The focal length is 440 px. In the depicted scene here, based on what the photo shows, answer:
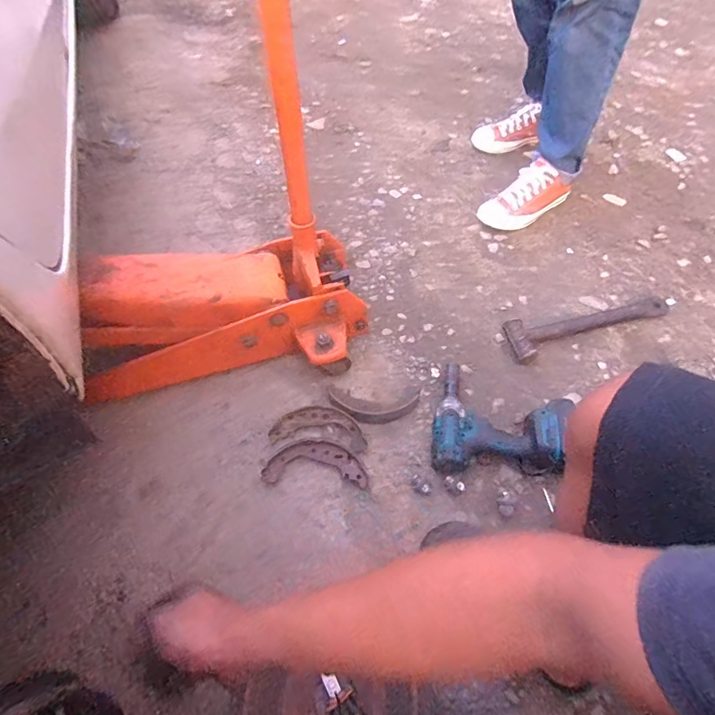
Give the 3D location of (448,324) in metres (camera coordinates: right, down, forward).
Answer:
(0.194, -0.070, 0.932)

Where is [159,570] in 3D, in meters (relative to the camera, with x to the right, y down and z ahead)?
(-0.301, 0.326, 0.687)

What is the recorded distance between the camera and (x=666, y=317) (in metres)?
0.885

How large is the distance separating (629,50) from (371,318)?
4.280 feet

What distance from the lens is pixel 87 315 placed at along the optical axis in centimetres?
70.8

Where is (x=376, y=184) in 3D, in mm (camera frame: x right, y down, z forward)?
(55, -471, 1202)

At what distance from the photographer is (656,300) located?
90.4cm

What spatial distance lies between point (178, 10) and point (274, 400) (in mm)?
1876

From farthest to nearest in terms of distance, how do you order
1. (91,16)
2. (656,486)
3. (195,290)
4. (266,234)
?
(91,16), (266,234), (195,290), (656,486)

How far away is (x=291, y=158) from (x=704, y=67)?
1456 mm

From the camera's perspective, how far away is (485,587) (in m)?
0.279

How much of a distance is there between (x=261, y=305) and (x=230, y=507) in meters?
0.345

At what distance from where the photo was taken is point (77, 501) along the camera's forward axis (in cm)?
70.8

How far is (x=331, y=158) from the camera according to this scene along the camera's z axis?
1.261m

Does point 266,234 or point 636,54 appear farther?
point 636,54

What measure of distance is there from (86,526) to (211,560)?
19.7cm

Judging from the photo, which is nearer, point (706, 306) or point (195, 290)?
point (195, 290)

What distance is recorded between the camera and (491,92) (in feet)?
4.428

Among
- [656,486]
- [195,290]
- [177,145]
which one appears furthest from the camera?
[177,145]

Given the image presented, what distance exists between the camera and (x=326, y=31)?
167.1 centimetres

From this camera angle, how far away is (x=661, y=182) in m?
1.108

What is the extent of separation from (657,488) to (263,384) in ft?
2.217

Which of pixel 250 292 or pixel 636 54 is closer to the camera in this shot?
pixel 250 292
